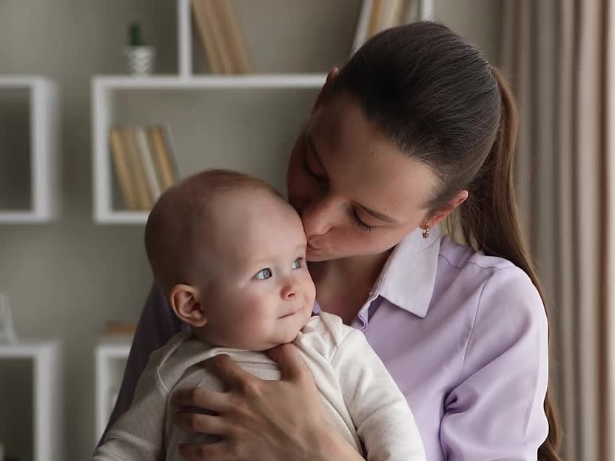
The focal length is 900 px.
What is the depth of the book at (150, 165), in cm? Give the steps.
Opposite edges: (138, 128), (158, 198)
Real size ~ 24.1 cm
Size in the image = sqrt((158 - 138)**2 + (198 - 128)**2) = 73 px
Depth = focal length * real size / size in the image = 900 * 24.1 / 73 = 297.1 cm
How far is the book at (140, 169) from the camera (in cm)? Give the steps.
Opposite edges: (132, 128), (147, 211)
Real size ~ 28.1 cm
Size in the image = sqrt((147 - 132)**2 + (211 - 128)**2) = 84 px
Depth = focal length * real size / size in the image = 900 * 28.1 / 84 = 301.1 cm
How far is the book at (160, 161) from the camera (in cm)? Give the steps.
Opposite edges: (154, 125), (170, 186)
Real size ~ 20.9 cm
Size in the image = sqrt((170 - 154)**2 + (186 - 125)**2) = 63 px
Depth = focal length * real size / size in the image = 900 * 20.9 / 63 = 298.6 cm
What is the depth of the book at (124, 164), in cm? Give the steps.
Opposite edges: (113, 128), (130, 210)
Real size ~ 27.8 cm
Size in the image = sqrt((130 - 113)**2 + (210 - 128)**2) = 84 px
Depth = focal length * real size / size in the image = 900 * 27.8 / 84 = 297.9 cm
